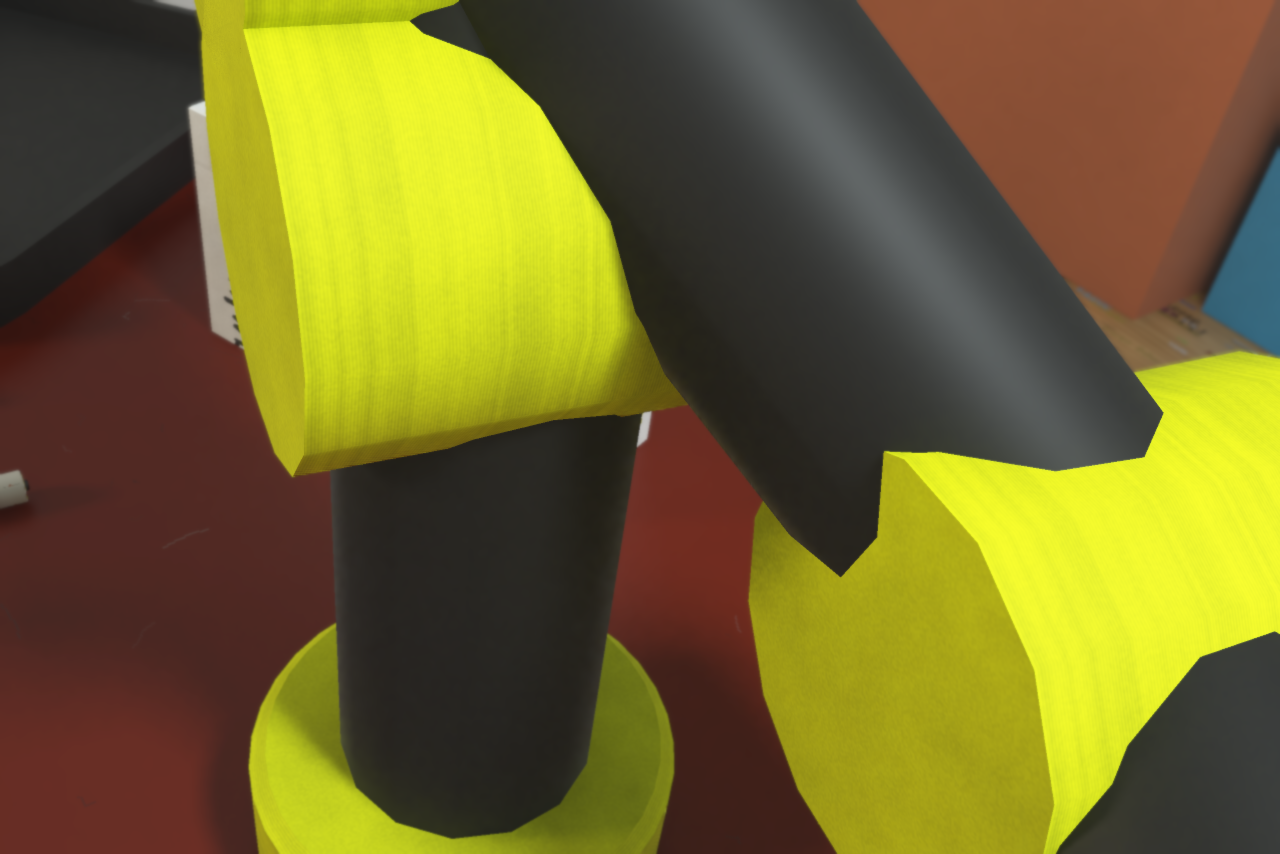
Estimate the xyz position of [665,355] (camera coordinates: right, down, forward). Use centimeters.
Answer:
(0.4, -1.2, 20.7)

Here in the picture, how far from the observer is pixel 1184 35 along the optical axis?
184.4 cm

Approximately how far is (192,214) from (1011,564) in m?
0.472

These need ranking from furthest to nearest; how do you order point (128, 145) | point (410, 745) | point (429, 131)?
1. point (128, 145)
2. point (410, 745)
3. point (429, 131)

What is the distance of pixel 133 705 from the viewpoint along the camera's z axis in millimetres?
359

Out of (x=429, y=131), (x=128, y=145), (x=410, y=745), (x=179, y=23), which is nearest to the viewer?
(x=429, y=131)

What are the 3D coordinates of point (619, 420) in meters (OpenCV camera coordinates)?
(-0.004, -0.001, 0.239)

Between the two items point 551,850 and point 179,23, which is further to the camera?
point 179,23

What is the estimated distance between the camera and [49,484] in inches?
16.63

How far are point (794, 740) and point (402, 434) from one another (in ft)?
0.299

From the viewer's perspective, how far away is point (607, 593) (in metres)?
0.278

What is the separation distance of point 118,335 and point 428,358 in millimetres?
341

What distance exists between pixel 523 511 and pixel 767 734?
0.171 meters

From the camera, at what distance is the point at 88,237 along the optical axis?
518 mm

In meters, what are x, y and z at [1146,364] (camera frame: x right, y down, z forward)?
(0.777, -0.096, 1.965)

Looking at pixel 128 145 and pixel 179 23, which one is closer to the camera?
pixel 128 145

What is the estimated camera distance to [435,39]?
0.192 m

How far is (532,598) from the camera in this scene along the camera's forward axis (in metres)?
0.253

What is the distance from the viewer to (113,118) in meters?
0.612

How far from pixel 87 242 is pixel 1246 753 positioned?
0.478 meters

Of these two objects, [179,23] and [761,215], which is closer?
[761,215]

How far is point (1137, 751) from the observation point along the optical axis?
0.566 ft
